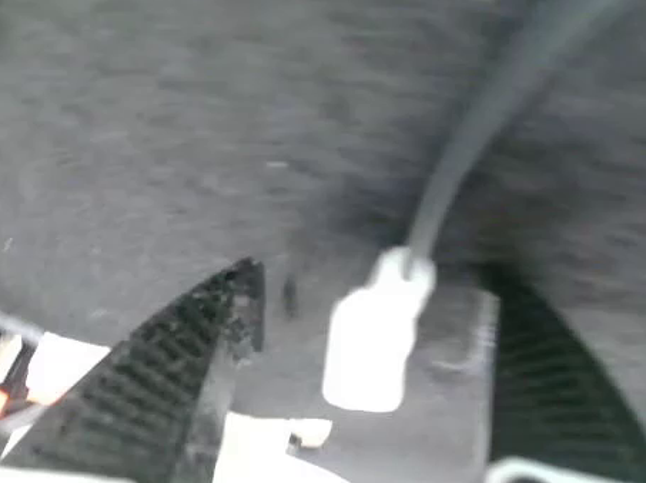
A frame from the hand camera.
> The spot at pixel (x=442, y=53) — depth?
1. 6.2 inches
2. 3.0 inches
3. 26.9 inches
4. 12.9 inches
2.
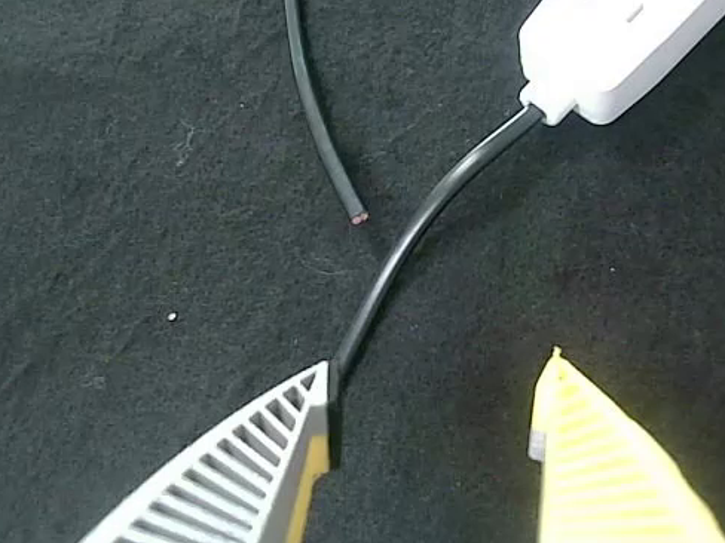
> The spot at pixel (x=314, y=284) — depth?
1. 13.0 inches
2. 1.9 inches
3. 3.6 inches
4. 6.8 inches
4.
